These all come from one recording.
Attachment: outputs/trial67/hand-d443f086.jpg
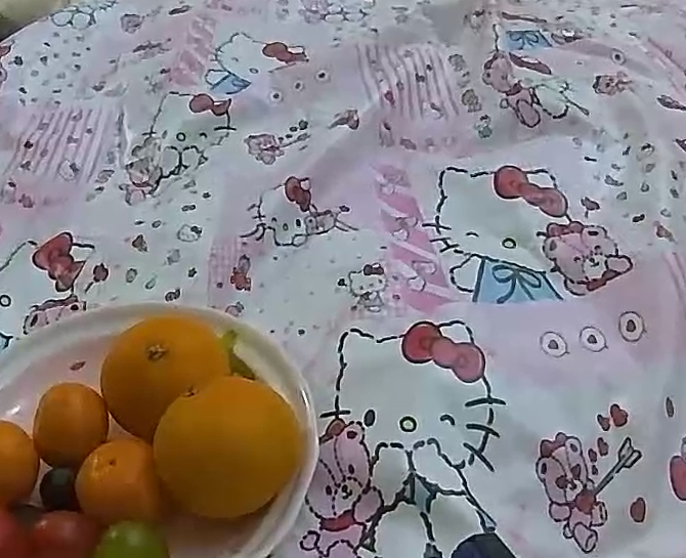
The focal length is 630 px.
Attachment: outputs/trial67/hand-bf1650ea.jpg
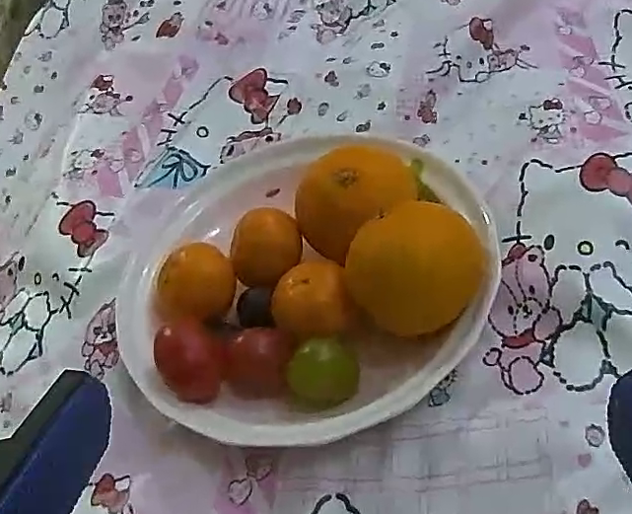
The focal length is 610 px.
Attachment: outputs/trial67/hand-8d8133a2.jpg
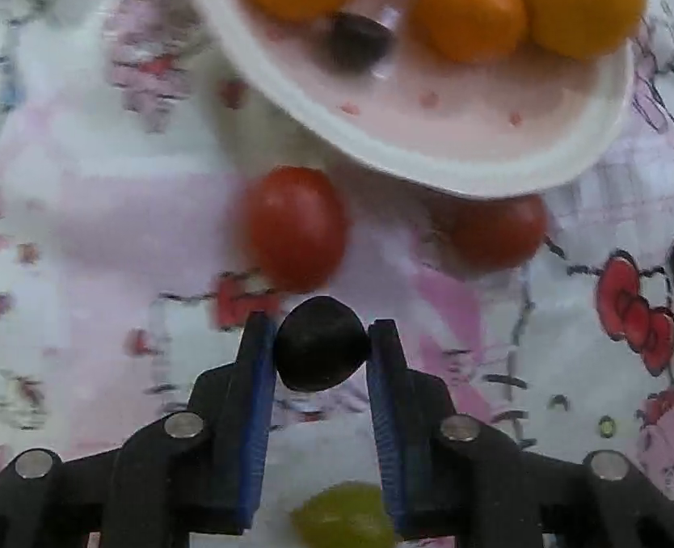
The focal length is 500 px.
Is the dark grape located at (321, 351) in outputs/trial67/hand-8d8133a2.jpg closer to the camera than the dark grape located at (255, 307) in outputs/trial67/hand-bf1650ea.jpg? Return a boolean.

True

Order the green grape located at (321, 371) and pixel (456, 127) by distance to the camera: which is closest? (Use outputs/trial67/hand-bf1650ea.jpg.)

The green grape located at (321, 371).

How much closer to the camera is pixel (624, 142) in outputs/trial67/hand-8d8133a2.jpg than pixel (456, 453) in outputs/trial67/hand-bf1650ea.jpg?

1.7 inches.

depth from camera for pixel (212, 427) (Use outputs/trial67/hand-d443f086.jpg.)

9.4 inches.

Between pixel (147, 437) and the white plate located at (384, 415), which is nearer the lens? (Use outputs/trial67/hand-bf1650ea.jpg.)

The white plate located at (384, 415).

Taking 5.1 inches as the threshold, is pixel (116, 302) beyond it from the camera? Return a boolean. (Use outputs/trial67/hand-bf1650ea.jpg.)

True

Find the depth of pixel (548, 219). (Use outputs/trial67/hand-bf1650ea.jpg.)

11.2 inches.

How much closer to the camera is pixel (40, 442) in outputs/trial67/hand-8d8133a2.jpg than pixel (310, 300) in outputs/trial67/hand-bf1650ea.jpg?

5.8 inches.

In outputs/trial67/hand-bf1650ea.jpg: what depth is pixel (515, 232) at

11.5 inches.

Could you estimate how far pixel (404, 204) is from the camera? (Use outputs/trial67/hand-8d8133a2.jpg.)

6.8 inches.

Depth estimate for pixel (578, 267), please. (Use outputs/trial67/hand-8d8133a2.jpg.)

7.3 inches.

